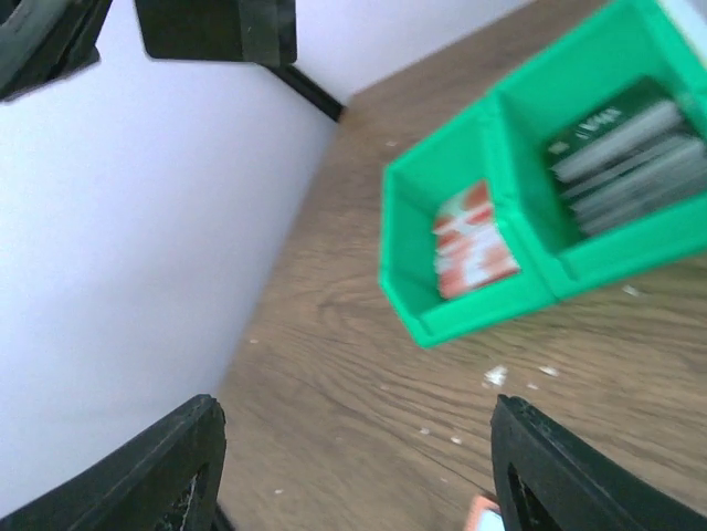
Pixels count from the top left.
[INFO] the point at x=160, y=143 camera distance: 70.9 centimeters
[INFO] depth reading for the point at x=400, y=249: 38.2 centimeters
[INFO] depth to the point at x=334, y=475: 41.7 centimeters
